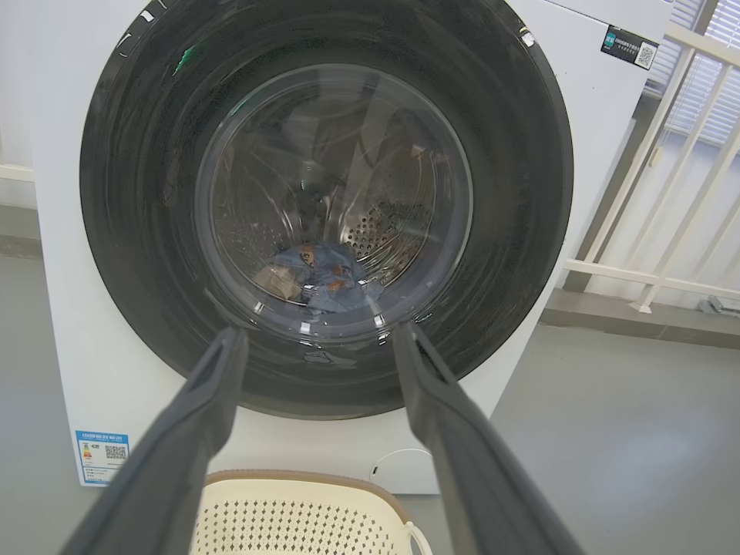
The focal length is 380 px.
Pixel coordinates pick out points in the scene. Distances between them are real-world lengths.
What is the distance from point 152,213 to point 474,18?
0.314 metres

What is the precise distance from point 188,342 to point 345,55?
1.015 feet

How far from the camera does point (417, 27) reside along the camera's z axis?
283mm

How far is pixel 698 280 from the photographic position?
1.279 metres

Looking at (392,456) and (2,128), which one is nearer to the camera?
(392,456)

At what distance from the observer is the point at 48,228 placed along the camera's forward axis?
13.00 inches

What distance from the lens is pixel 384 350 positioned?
16.92 inches

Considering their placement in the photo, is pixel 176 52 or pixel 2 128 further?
pixel 2 128

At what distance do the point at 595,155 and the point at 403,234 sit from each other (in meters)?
0.215

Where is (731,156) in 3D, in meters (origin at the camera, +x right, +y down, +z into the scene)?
(1.027, -0.343, 1.104)

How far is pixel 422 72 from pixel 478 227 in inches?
6.21

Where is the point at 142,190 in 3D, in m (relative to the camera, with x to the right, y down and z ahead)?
(-0.200, -0.077, 0.309)

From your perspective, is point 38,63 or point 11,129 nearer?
point 38,63

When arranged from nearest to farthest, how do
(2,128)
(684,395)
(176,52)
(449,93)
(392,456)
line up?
(176,52) → (449,93) → (392,456) → (2,128) → (684,395)

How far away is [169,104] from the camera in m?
0.281

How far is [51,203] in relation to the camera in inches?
12.58

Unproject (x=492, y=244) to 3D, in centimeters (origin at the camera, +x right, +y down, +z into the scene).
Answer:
(12.4, -3.3, 39.4)

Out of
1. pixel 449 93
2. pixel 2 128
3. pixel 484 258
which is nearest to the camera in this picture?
pixel 449 93

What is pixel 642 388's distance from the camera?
1.081m

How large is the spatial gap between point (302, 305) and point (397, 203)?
0.173 meters

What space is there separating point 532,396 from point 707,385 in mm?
654

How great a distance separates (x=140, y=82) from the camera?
0.854ft

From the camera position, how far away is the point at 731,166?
1.143 meters
